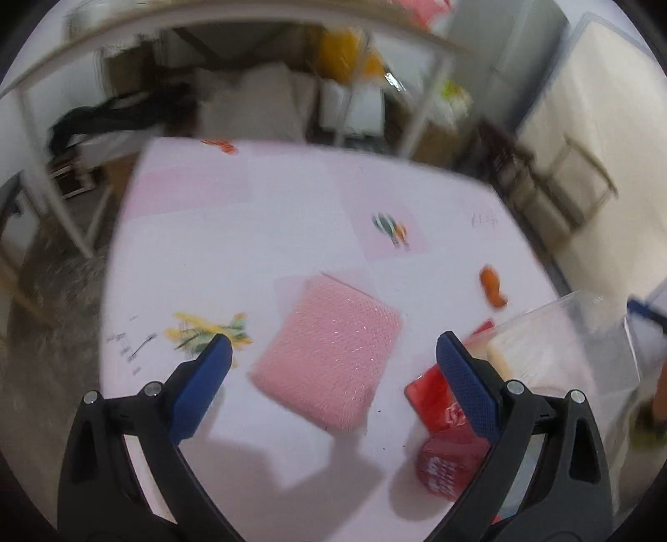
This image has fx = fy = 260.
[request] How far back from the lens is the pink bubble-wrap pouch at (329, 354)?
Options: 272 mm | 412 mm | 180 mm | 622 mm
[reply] 180 mm
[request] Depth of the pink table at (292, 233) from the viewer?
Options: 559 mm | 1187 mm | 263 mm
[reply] 263 mm
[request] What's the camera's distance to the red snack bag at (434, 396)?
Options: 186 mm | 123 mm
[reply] 186 mm
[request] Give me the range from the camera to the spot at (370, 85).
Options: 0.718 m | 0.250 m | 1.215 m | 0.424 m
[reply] 1.215 m
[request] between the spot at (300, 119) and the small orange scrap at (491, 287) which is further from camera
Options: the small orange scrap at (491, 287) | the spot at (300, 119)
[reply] the spot at (300, 119)
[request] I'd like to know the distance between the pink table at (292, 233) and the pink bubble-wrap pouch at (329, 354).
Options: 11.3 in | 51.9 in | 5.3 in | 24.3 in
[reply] 5.3 in
